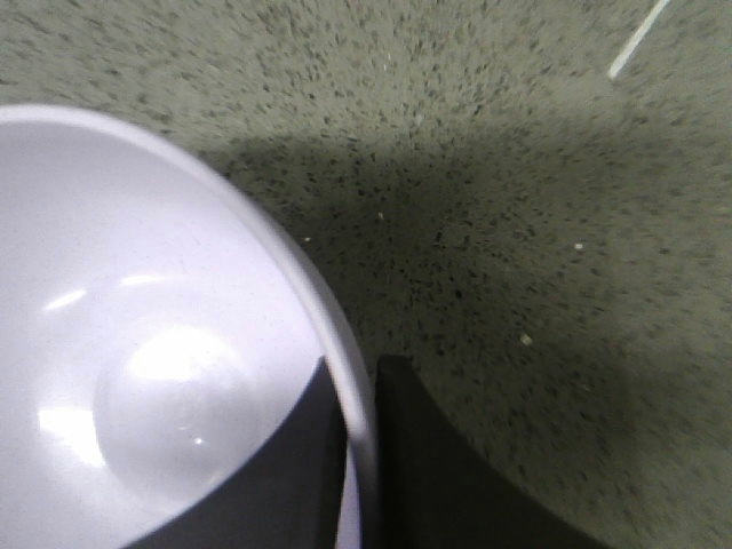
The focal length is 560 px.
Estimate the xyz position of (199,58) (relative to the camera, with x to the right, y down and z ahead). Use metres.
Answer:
(-0.061, -0.072, 0.210)

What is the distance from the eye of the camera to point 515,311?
0.646ft

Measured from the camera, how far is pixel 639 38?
212 millimetres

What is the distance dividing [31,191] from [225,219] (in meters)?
0.042

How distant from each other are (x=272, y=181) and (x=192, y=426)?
9.0 cm

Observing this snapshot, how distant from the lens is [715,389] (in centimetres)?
19.2

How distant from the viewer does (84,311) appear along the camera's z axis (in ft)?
0.485

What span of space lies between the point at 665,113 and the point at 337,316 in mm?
166

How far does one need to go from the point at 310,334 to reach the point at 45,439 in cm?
7.5

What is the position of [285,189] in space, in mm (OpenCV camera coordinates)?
(-29, -23, 202)

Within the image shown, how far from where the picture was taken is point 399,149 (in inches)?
8.07

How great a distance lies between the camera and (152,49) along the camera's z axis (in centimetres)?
21.0

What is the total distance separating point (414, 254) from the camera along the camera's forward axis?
7.86 inches

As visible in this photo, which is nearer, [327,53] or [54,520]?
[54,520]

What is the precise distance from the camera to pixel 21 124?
0.111m

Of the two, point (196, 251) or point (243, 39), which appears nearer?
point (196, 251)

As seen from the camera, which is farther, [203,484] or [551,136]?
[551,136]

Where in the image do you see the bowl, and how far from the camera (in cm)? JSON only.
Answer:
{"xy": [150, 343], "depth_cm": 15.1}
